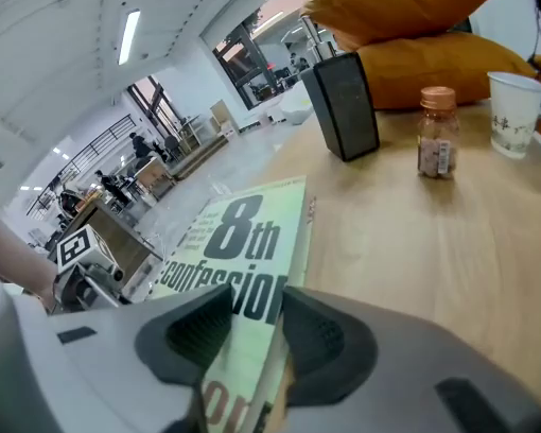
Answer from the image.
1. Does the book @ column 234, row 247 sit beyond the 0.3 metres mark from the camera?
No.
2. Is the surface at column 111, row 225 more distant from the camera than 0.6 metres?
Yes.
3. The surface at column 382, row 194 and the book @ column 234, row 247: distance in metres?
0.15 metres.
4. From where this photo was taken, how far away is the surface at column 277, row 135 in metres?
2.13 metres.
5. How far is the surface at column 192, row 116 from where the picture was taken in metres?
3.74 metres.
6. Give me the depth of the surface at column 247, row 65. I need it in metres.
2.60 metres.
